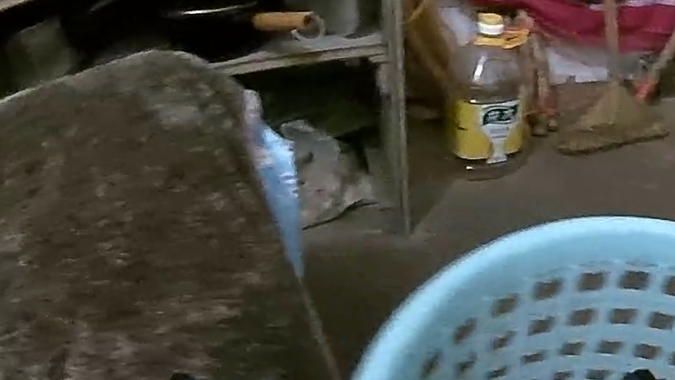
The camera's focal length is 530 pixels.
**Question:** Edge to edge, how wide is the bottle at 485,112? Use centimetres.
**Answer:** 13.9 centimetres

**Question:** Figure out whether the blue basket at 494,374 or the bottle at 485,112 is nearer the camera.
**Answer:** The blue basket is closer.

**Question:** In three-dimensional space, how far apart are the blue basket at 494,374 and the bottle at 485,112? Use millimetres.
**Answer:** Roughly 822 millimetres.

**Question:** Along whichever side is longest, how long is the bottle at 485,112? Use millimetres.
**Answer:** Maybe 337 millimetres.

